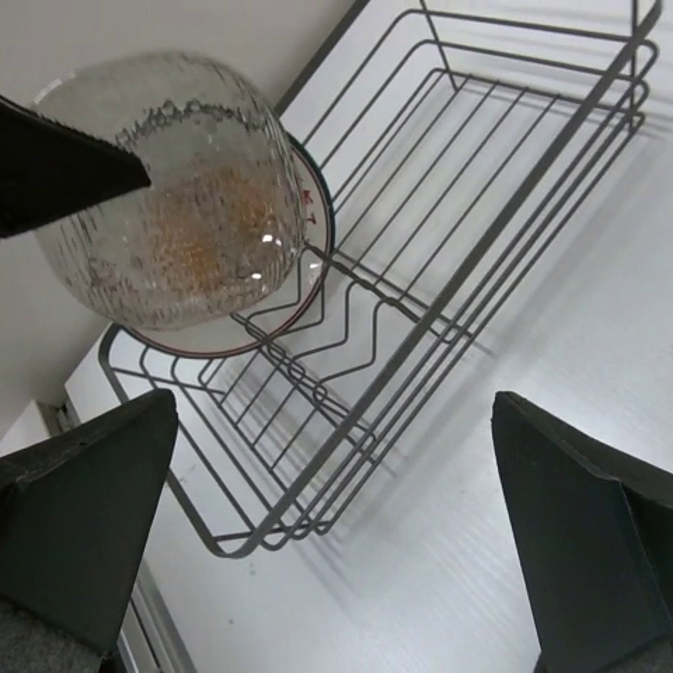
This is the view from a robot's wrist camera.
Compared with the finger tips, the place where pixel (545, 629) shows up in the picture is lower.
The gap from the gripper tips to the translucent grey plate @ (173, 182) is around 8 inches.
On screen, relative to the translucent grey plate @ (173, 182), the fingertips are lower.
